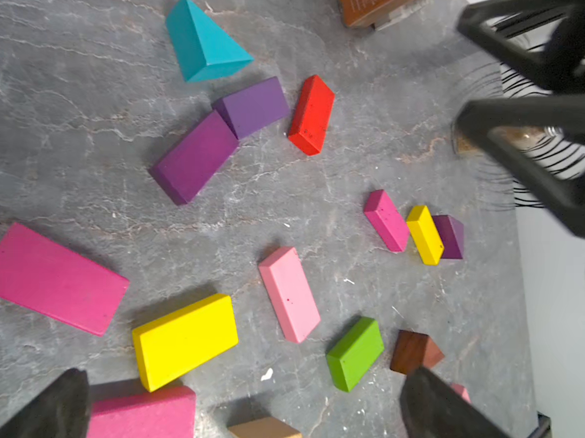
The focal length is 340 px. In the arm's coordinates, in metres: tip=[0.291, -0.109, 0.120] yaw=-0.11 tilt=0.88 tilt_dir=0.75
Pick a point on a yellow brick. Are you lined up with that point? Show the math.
Yellow brick: at (195, 333)
Spot straight below the gripper: (113, 318)
Gap right in the picture ≈ 0.043 m
Gap up in the picture ≈ -0.011 m
Picture right, in the arm's axes = (cos(yaw), sin(yaw)) = (cos(-0.11), sin(-0.11)) = (0.994, -0.110)
Picture up, in the arm's axes = (-sin(yaw), cos(yaw)) = (0.110, 0.994)
Move = gap right × picture right + gap up × picture up = 0.043 × (0.994, -0.110) + (-0.011) × (0.110, 0.994) = (0.042, -0.016) m
New position = tip + move = (0.291, -0.109) + (0.042, -0.016) = (0.333, -0.125) m
Distance to move = √(0.042² + (-0.016)²) = 0.045 m
Lined up (within 0.02 m)? 0.045 ≥ 0.02, so no
